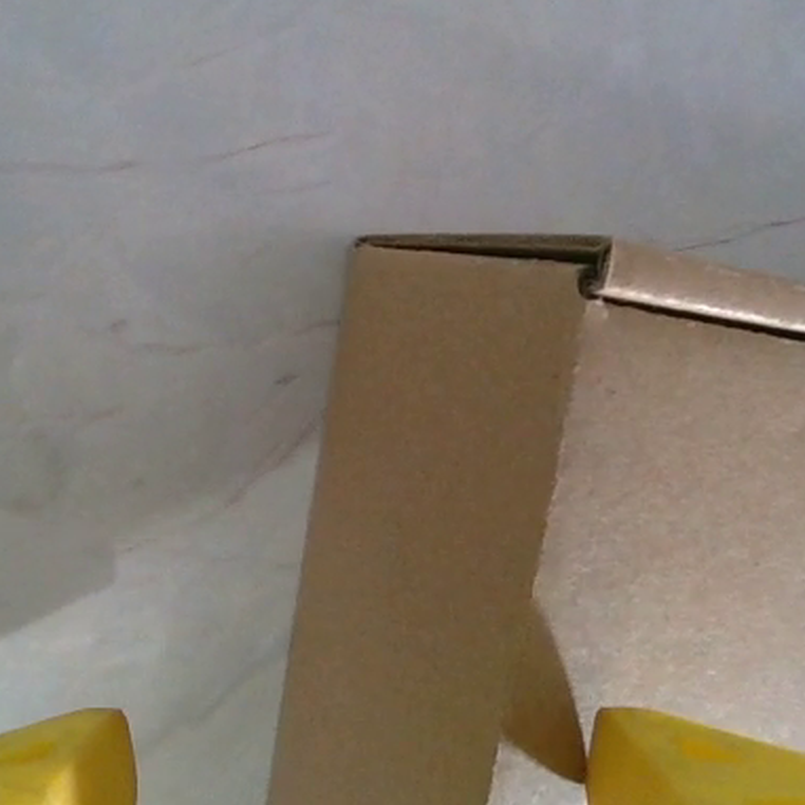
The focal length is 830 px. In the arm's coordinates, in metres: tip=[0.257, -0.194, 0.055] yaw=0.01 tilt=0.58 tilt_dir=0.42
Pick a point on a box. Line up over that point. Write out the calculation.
Box: at (626, 474)
Where the gripper would land: (230, 626)
Error right in the image ≈ 0.025 m
Error up in the image ≈ 0.032 m
Image right, in the arm's axes = (cos(yaw), sin(yaw)) = (cos(0.01), sin(0.01)) = (1.000, 0.010)
Image up, in the arm's axes = (-sin(yaw), cos(yaw)) = (-0.010, 1.000)
Move = error right × image right + error up × image up = 0.025 × (1.000, 0.010) + 0.032 × (-0.010, 1.000) = (0.025, 0.032) m
New position = tip + move = (0.257, -0.194) + (0.025, 0.032) = (0.282, -0.162) m
Distance to move = √(0.025² + 0.032²) = 0.041 m
Lined up already (within 0.02 m)? 0.041 ≥ 0.02, so no
